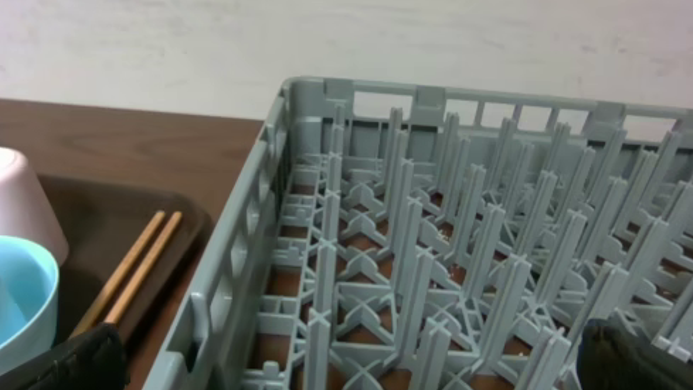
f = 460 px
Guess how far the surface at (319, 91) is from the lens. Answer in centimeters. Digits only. 47
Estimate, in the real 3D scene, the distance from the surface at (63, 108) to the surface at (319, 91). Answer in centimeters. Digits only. 37
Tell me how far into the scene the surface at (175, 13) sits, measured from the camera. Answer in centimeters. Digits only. 54
